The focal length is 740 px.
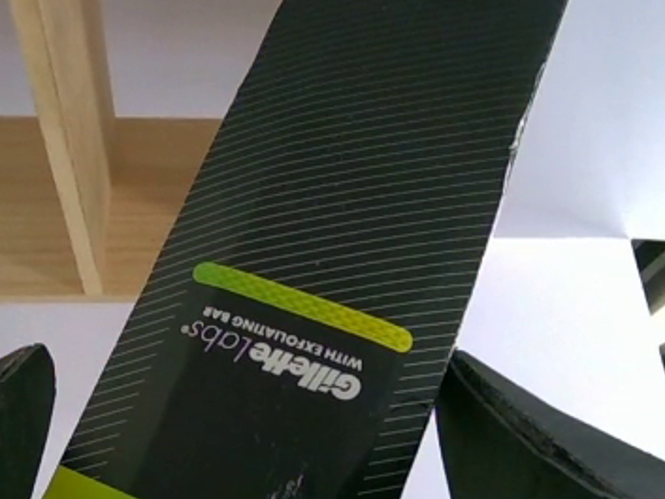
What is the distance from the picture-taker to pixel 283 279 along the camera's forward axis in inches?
4.84

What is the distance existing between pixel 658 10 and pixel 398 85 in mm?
705

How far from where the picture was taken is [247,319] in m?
0.120

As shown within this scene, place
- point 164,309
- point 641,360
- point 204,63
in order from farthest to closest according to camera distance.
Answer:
point 641,360
point 204,63
point 164,309

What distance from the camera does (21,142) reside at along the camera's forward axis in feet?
2.213

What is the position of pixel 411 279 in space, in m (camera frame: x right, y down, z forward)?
(0.013, 0.005, 0.124)

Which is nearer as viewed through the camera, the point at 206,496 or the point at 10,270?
the point at 206,496

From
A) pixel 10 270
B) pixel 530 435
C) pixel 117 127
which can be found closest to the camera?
pixel 530 435

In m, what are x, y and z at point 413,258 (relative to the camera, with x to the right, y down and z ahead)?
(0.013, 0.002, 0.125)

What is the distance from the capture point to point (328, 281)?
12.3 cm

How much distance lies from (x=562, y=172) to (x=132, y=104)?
544mm

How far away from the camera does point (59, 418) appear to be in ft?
2.846

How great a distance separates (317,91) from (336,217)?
0.083 ft

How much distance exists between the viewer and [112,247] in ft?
2.070

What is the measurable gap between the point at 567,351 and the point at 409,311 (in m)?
0.955

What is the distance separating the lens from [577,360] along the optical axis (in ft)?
3.325

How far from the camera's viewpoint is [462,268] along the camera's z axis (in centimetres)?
12.5

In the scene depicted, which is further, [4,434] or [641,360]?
[641,360]

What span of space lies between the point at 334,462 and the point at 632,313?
1.042 metres

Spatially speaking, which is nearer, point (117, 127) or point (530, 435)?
point (530, 435)

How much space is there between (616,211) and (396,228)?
101.8 centimetres

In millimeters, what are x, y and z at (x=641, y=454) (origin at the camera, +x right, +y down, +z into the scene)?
(38, 26, 94)

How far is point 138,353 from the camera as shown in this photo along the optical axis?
0.118 meters
